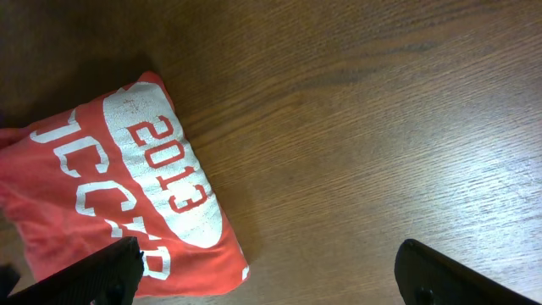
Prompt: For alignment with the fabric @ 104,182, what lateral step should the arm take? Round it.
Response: 12 cm left

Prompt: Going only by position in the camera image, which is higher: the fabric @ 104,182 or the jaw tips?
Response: the fabric @ 104,182

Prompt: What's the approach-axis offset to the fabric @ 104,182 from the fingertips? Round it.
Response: about 10 cm

